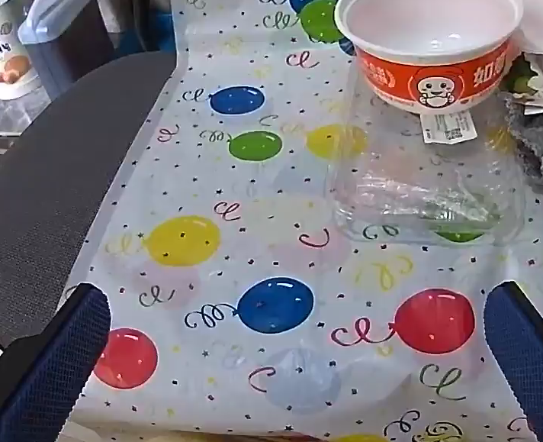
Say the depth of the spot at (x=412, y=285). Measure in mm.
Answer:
267 mm.
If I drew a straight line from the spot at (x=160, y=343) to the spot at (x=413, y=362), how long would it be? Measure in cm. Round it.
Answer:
15 cm.
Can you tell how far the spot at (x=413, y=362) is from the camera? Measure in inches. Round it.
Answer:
10 in.
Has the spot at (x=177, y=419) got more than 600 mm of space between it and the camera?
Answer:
No.
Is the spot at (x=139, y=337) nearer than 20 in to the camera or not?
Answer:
Yes.
